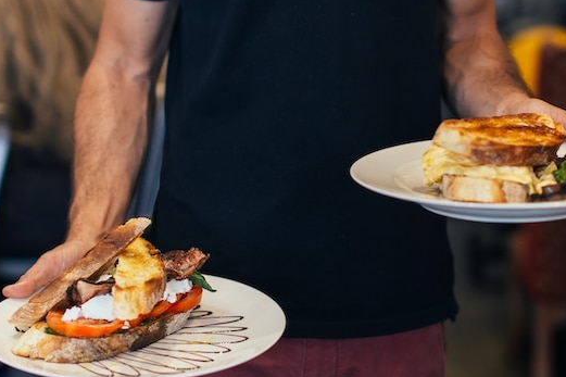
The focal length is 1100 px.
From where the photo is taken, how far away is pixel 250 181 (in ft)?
4.74

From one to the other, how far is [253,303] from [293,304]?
0.21 metres

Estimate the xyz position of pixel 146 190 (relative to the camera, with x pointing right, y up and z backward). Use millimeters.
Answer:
(-351, -6, -2837)

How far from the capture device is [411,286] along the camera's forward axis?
4.88 ft

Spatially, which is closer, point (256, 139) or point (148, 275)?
point (148, 275)

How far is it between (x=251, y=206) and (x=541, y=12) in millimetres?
7945

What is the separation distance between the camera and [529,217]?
3.60 ft

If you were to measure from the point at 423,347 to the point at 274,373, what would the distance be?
23 cm

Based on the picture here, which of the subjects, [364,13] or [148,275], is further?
[364,13]

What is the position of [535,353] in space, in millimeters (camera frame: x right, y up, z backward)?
(868, -569, -3756)

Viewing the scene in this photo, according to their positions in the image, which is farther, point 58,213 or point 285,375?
point 58,213

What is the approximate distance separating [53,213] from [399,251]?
1585 mm

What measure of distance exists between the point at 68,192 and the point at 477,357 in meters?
2.03

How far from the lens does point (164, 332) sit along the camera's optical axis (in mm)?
1226

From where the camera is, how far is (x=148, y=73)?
1.58m

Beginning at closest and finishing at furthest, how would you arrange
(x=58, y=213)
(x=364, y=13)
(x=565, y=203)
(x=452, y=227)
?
(x=565, y=203) → (x=364, y=13) → (x=58, y=213) → (x=452, y=227)

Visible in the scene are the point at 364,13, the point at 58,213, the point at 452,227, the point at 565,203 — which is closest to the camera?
the point at 565,203

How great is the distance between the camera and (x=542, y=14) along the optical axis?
8.93 meters

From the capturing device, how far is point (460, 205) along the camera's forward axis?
108 cm

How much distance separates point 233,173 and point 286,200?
0.26ft

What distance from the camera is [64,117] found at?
296cm

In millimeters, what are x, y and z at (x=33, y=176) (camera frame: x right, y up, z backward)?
(-659, 32, -2927)

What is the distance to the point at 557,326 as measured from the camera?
430 centimetres
